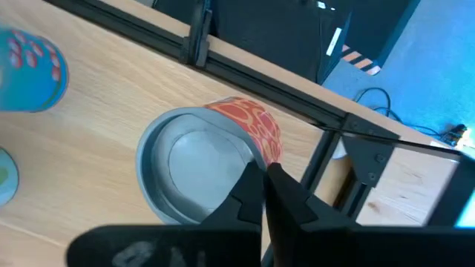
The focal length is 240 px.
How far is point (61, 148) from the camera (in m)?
0.21
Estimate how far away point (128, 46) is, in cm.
20.9
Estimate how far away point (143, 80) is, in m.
0.21
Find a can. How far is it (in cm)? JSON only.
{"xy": [200, 144], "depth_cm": 11.7}
